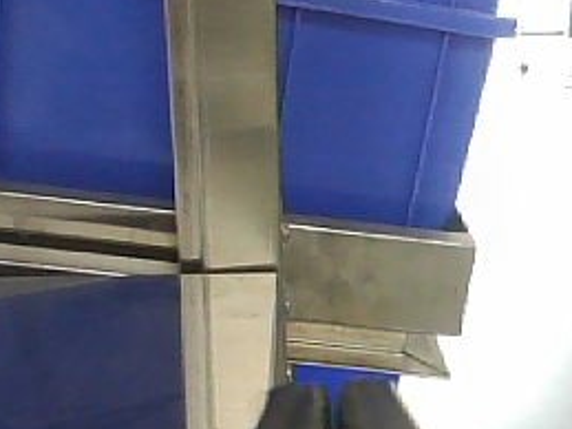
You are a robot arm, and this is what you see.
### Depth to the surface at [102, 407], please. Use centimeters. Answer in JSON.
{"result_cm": 51.1}

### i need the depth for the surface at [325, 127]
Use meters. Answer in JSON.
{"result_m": 0.750}

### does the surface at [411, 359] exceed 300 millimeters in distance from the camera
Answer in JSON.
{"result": true}

